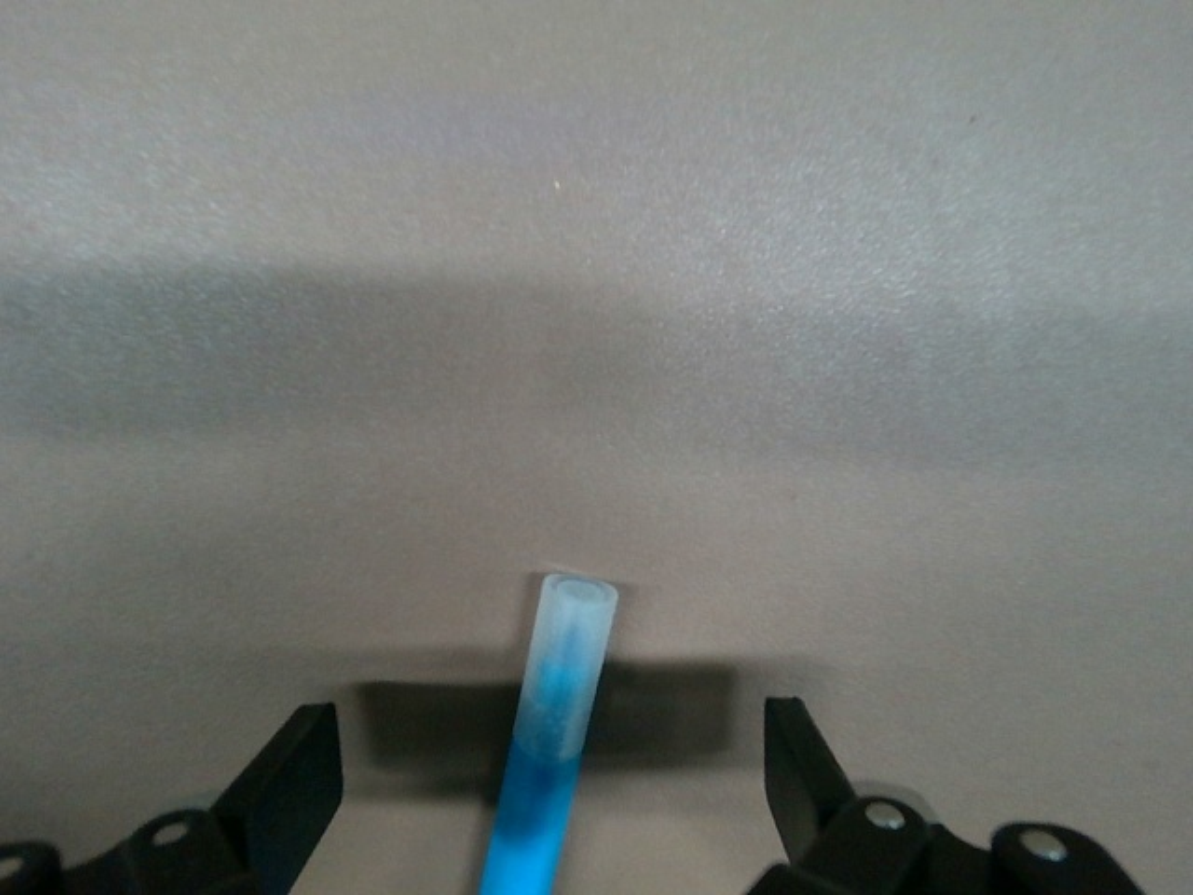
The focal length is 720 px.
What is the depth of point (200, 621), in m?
0.146
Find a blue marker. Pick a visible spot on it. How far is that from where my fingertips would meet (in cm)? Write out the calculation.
Where the fingertips would meet: pixel (553, 713), depth ≈ 16.4 cm
Blue marker: pixel (573, 619), depth ≈ 14.3 cm
Forward = object depth - fingertip depth = 14.3 - 16.4 = -2.1 cm
Right of the fingertips ≈ 0.5 cm
Down from the fingertips ≈ -2.6 cm
Straight-line distance = sqrt(forward^2 + right^2 + down^2) = sqrt((-2.1)^2 + 0.5^2 + (-2.6)^2) = 3.4 cm
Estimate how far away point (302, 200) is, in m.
0.131
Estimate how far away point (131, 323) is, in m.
0.134
